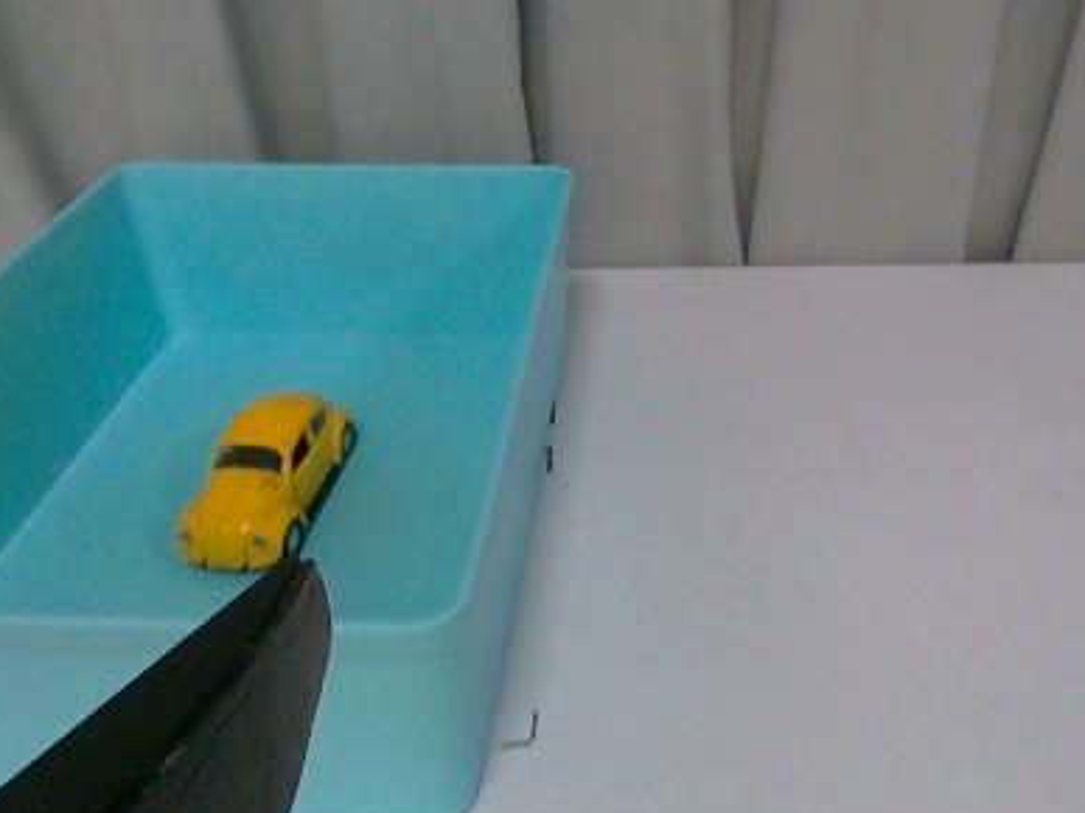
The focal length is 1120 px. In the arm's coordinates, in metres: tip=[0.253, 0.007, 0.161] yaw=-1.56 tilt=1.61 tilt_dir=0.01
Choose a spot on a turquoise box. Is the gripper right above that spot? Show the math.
Turquoise box: pixel (478, 595)
Spot straight below the gripper: below the image
Gap right in the image: about -0.056 m
Gap up in the image: about 0.167 m
Image right, in the arm's axes = (cos(yaw), sin(yaw)) = (cos(-1.56), sin(-1.56)) = (0.011, -1.000)
Image up, in the arm's axes = (-sin(yaw), cos(yaw)) = (1.000, 0.011)
Move = gap right * image right + gap up * image up = -0.056 * (0.011, -1.000) + 0.167 * (1.000, 0.011) = (0.166, 0.058) m
New position = tip + move = (0.253, 0.007) + (0.166, 0.058) = (0.419, 0.065) m
Distance to move = sqrt(0.166^2 + 0.058^2) = 0.176 m
Lined up (within 0.02 m)? 0.176 >= 0.02, so no
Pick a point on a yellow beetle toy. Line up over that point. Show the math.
Yellow beetle toy: pixel (270, 475)
Spot straight below the gripper: below the image
Gap right in the image: about -0.158 m
Gap up in the image: about 0.290 m
Image right, in the arm's axes = (cos(yaw), sin(yaw)) = (cos(-1.56), sin(-1.56)) = (0.011, -1.000)
Image up, in the arm's axes = (-sin(yaw), cos(yaw)) = (1.000, 0.011)
Move = gap right * image right + gap up * image up = -0.158 * (0.011, -1.000) + 0.290 * (1.000, 0.011) = (0.288, 0.161) m
New position = tip + move = (0.253, 0.007) + (0.288, 0.161) = (0.541, 0.168) m
Distance to move = sqrt(0.288^2 + 0.161^2) = 0.330 m
Already lined up (within 0.02 m)? 0.330 >= 0.02, so no
